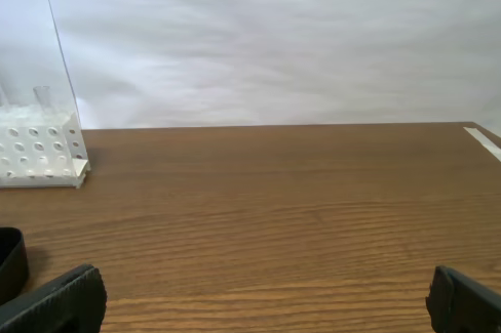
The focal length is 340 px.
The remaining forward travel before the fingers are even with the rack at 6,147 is 27 centimeters.
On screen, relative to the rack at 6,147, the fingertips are lower.
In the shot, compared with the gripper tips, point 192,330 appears lower.
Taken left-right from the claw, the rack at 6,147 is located 33 centimeters to the left.
